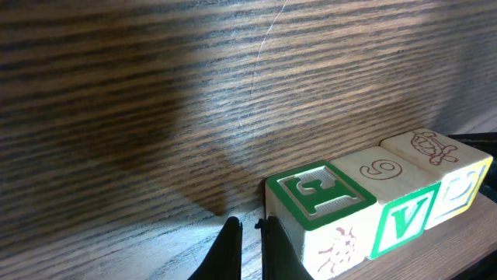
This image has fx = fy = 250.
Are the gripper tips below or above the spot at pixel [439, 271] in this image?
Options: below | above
above
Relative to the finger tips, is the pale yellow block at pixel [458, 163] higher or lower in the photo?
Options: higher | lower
higher
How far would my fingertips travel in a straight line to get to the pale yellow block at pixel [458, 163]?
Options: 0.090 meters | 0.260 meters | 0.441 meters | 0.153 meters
0.090 meters
